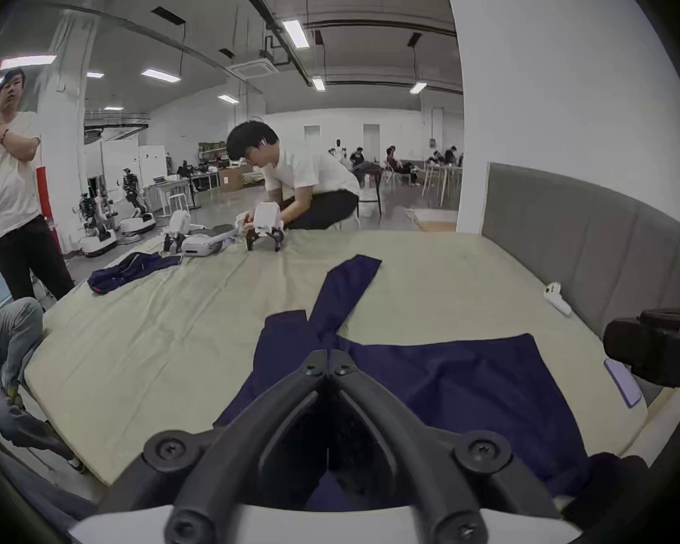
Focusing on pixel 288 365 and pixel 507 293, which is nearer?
pixel 288 365

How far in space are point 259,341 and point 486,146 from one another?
1.441m

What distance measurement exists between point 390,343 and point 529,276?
634 millimetres

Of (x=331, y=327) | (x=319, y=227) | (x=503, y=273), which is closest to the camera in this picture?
(x=331, y=327)

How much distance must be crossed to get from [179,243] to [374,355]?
38.68 inches

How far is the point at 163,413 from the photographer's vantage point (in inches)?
10.53

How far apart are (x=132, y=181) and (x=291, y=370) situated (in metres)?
4.405

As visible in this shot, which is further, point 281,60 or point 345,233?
point 281,60

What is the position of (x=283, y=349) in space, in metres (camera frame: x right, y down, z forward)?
(-0.104, 0.146, 0.405)

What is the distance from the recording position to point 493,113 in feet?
2.833

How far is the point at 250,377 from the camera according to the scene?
368 millimetres

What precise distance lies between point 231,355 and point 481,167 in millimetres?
1501

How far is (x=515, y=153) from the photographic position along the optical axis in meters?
0.775

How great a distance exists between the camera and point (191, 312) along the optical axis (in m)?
0.519

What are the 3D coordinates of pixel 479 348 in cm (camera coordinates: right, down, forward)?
(28.0, 15.6, 39.4)

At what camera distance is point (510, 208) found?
0.796m

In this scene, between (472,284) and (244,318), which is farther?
(472,284)

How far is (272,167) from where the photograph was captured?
1091 millimetres

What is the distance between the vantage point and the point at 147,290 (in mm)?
595

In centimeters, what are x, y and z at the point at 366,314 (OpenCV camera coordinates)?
(6.3, 10.1, 53.2)

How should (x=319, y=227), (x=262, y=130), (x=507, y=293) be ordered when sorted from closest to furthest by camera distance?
1. (x=507, y=293)
2. (x=262, y=130)
3. (x=319, y=227)

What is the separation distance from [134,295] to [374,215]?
10.110 feet

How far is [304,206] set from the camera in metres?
1.119
